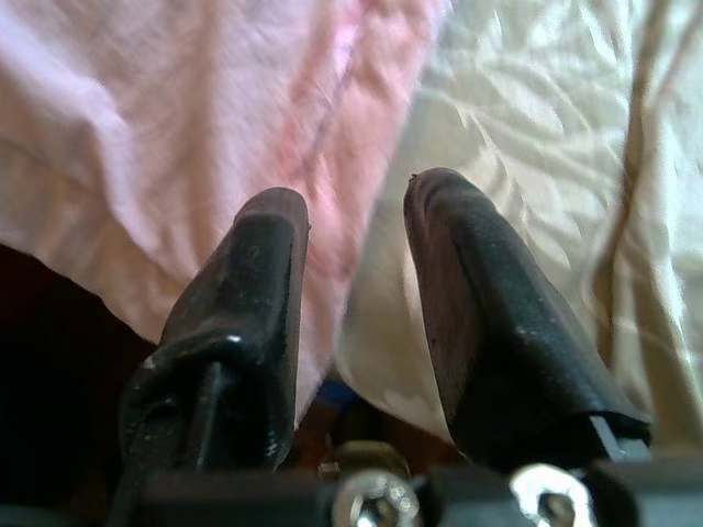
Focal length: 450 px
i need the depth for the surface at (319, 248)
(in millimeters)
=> 192
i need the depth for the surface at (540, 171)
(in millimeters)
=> 207
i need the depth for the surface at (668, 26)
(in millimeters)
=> 218
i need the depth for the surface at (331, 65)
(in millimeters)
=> 203
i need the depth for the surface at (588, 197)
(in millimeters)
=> 203
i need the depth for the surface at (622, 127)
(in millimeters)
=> 209
